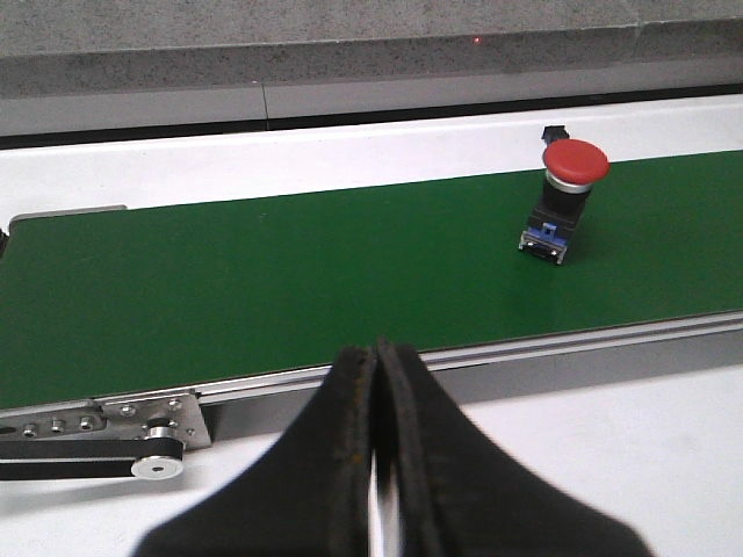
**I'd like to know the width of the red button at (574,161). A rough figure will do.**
3 cm

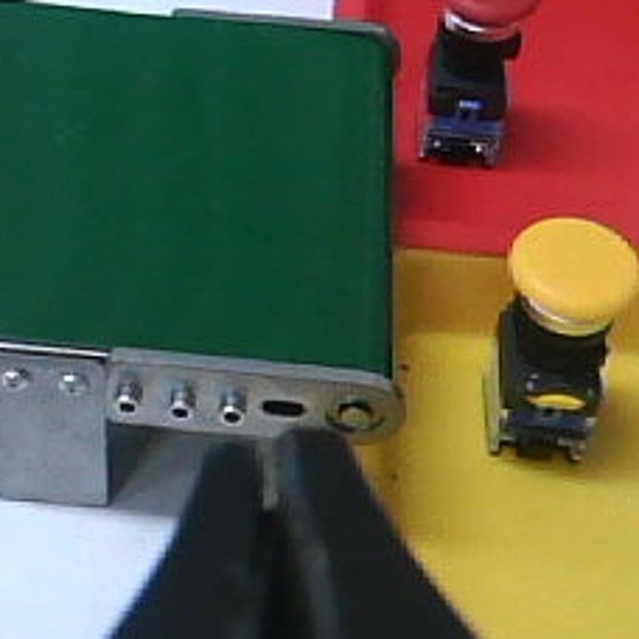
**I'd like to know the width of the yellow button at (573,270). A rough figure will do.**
4 cm

